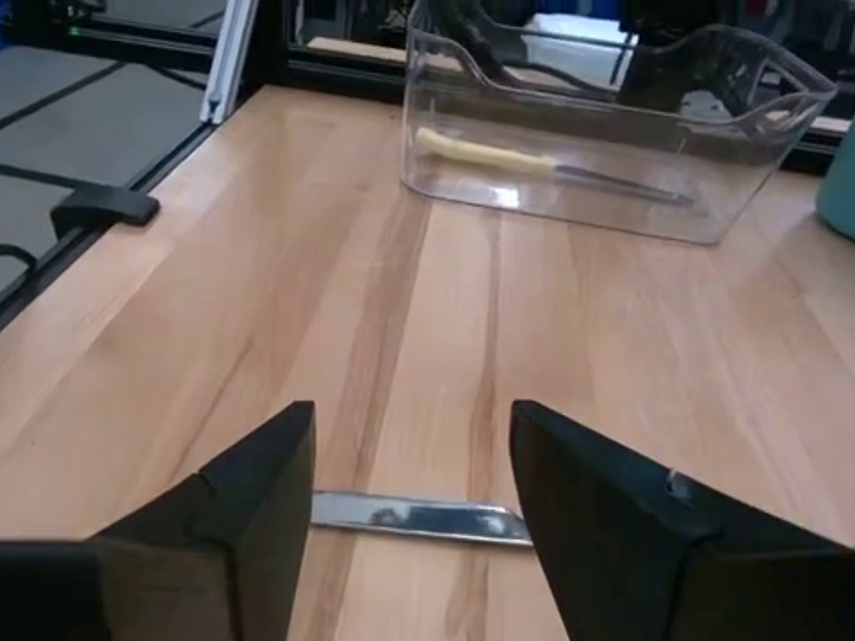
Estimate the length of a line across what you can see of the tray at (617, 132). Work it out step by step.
Real size ≈ 23.0 cm
Opposite edges: (405, 83), (791, 148)
Apparent size = √((791 − 405)² + (148 − 83)²) = 391 px
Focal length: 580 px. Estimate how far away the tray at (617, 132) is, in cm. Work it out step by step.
Distance from the camera = focal length × real size ÷ apparent size = 580 × 23.0 ÷ 391 = 34.1 cm
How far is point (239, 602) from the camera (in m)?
0.061
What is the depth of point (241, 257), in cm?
32.6
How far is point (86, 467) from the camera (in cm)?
21.3
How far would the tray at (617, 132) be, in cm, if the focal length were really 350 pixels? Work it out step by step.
Distance from the camera = focal length × real size ÷ apparent size = 350 × 23.0 ÷ 391 = 20.6 cm
